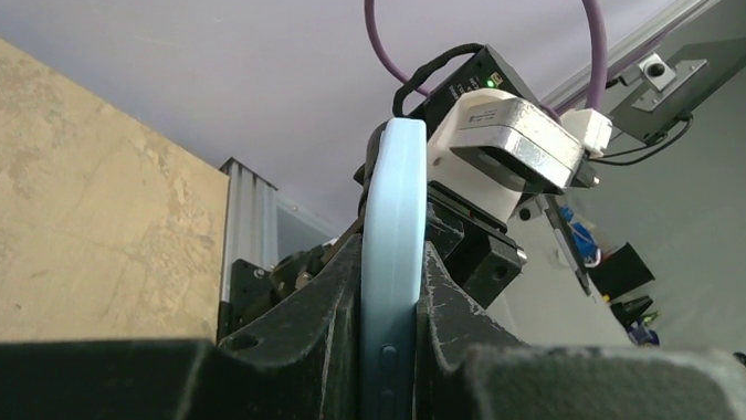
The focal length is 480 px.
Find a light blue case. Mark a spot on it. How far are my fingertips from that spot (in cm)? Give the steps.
Where the fingertips would meet: pixel (390, 247), depth ≈ 14.8 cm
Light blue case: pixel (393, 217), depth ≈ 10.0 cm
Ahead = object depth - fingertip depth = 10.0 - 14.8 = -4.8 cm
Right of the fingertips ≈ 0.3 cm
Down from the fingertips ≈ -1.4 cm
Total distance = √(ahead² + right² + down²) = √((-4.8)² + 0.3² + (-1.4)²) = 5.0 cm
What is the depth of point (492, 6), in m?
0.705
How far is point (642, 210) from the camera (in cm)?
288.8
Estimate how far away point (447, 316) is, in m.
0.084
